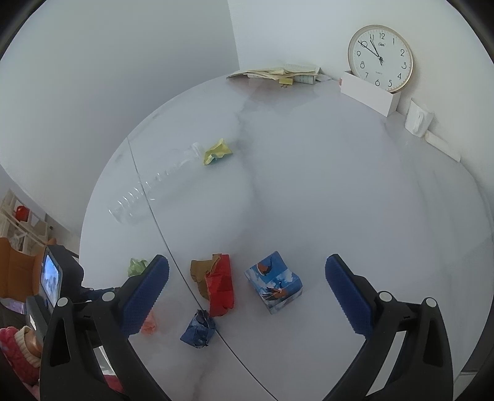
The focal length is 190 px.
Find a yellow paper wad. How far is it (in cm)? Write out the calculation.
Position in the image: (216, 151)
Edges: (203, 163), (226, 145)
Span in pixels = √((226 - 203)² + (163 - 145)²) = 29 px
True span ≈ 5.9 cm
Distance from the camera = focal length · true span / span in pixels = 190 · 5.9 / 29 = 38.7 cm
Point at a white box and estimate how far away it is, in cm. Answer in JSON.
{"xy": [369, 93], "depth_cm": 41.5}
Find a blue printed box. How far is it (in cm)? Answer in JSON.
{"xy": [273, 285], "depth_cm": 20.2}
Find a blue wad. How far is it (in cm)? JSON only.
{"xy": [198, 328], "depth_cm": 18.4}
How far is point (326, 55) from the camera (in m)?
0.531
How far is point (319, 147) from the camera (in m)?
0.364
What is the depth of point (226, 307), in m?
0.203
